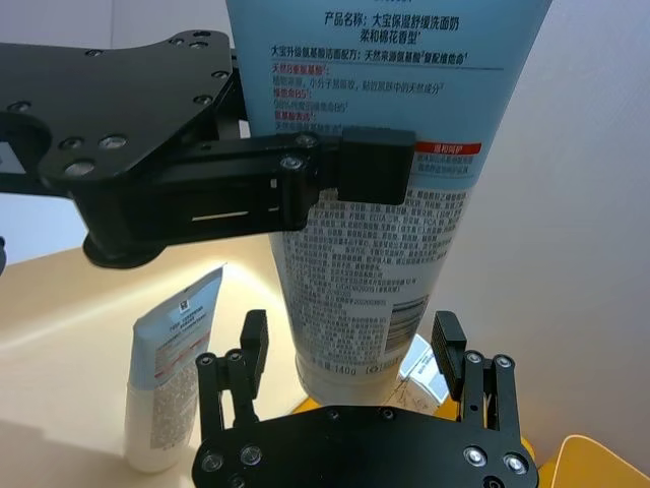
the printed squeeze tube @ (374, 239) depth (from camera) (centimeters) ... 11.3
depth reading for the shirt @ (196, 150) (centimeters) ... Not in this picture.
camera depth of the smaller tube @ (173, 382) (centimeters) ... 26.2
